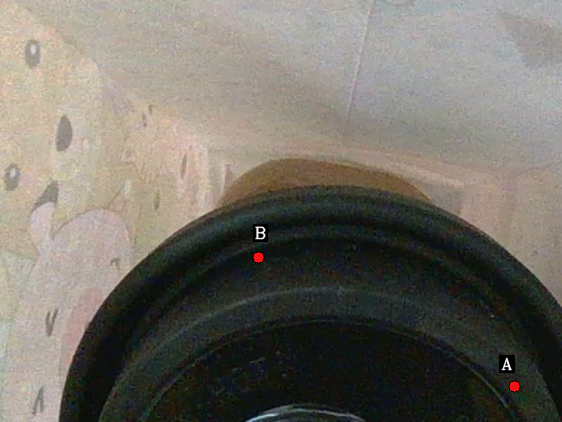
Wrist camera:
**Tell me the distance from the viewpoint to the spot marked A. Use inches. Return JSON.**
{"result_in": 3}

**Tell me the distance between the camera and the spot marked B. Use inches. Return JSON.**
{"result_in": 3}

